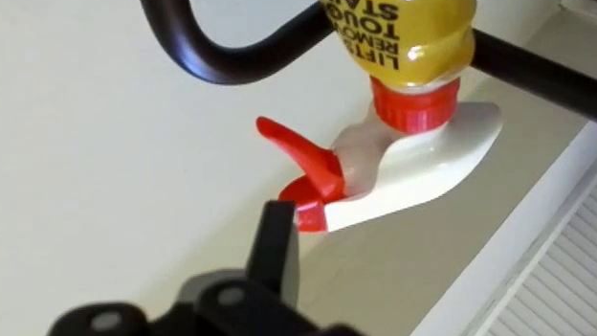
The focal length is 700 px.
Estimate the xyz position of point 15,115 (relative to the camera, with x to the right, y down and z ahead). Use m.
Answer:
(-0.231, -0.044, 0.598)

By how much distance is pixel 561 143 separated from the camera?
118.7 centimetres

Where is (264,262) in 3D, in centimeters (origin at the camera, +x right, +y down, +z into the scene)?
(-0.6, 1.7, 12.9)

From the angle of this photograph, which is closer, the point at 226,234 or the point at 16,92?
the point at 16,92

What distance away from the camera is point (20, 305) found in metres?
0.709

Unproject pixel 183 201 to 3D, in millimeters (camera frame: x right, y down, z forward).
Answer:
(-129, 37, 813)

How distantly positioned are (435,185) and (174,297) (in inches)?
26.28

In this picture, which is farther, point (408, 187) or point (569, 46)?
point (569, 46)

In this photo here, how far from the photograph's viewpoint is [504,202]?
3.664ft

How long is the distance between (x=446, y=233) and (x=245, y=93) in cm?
44.6

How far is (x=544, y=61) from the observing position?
25.5 centimetres

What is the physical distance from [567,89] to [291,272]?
0.158 meters

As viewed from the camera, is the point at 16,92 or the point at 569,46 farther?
the point at 569,46

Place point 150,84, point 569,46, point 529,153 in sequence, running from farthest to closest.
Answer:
1. point 569,46
2. point 529,153
3. point 150,84

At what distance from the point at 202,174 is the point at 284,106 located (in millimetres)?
135

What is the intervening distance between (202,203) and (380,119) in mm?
602

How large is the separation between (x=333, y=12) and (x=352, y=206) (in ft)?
0.268

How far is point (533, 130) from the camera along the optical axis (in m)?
1.203

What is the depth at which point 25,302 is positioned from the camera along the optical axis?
0.712 metres

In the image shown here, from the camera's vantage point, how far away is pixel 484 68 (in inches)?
10.26

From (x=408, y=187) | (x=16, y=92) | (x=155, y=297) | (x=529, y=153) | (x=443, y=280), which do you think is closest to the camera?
(x=408, y=187)

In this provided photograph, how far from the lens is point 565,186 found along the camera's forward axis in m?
1.328

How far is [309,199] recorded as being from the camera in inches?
10.87
